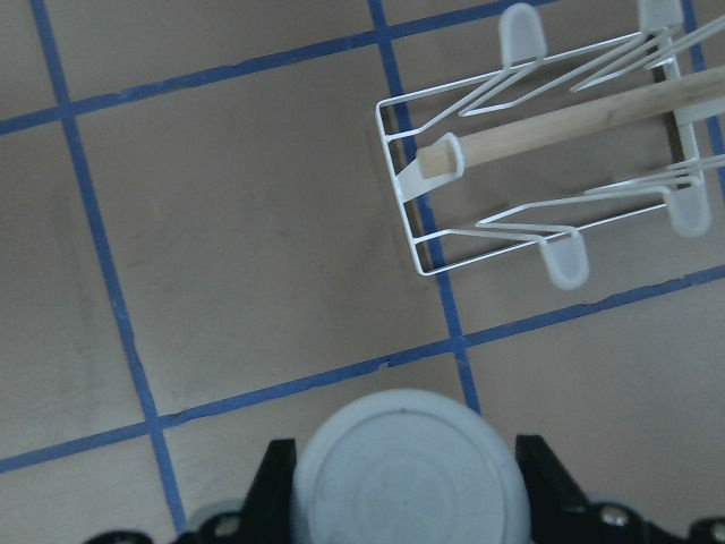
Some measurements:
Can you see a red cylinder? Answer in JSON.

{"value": false}

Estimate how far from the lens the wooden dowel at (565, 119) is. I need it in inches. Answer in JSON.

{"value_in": 8.9}

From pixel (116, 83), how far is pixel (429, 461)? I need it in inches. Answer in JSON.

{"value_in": 14.5}

